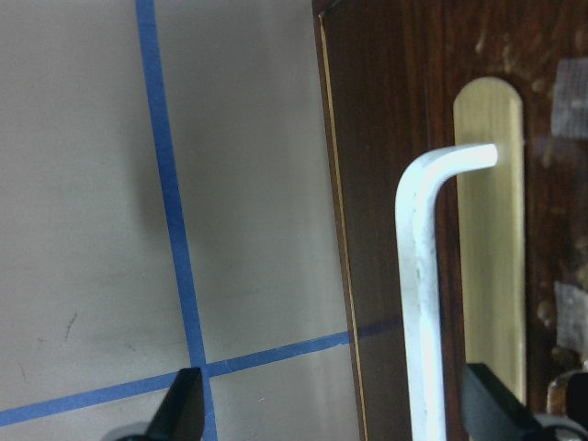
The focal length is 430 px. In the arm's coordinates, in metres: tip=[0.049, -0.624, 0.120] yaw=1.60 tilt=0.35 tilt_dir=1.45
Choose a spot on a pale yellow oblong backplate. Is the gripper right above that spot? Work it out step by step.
Pale yellow oblong backplate: pixel (487, 106)
Going straight down, the gripper lands at: (247, 279)
Offset right in the image ≈ 0.051 m
Offset up in the image ≈ 0.097 m
Image right, in the arm's axes = (cos(yaw), sin(yaw)) = (cos(1.60), sin(1.60)) = (-0.029, 1.000)
Image up, in the arm's axes = (-sin(yaw), cos(yaw)) = (-1.000, -0.029)
Move = offset right · image right + offset up · image up = 0.051 · (-0.029, 1.000) + 0.097 · (-1.000, -0.029) = (-0.098, 0.048) m
Goal = tip + move = (0.049, -0.624) + (-0.098, 0.048) = (-0.049, -0.576) m
Distance to move = √((-0.098)² + 0.048²) = 0.109 m
Lined up (within 0.02 m)? 0.109 ≥ 0.02, so no
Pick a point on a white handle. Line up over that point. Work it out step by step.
White handle: pixel (432, 169)
Going straight down, the gripper lands at: (247, 279)
Offset right in the image ≈ 0.027 m
Offset up in the image ≈ 0.076 m
Image right, in the arm's axes = (cos(yaw), sin(yaw)) = (cos(1.60), sin(1.60)) = (-0.029, 1.000)
Image up, in the arm's axes = (-sin(yaw), cos(yaw)) = (-1.000, -0.029)
Move = offset right · image right + offset up · image up = 0.027 · (-0.029, 1.000) + 0.076 · (-1.000, -0.029) = (-0.077, 0.025) m
Goal = tip + move = (0.049, -0.624) + (-0.077, 0.025) = (-0.028, -0.599) m
Distance to move = √((-0.077)² + 0.025²) = 0.081 m
Lined up before moving (within 0.02 m)? 0.081 ≥ 0.02, so no
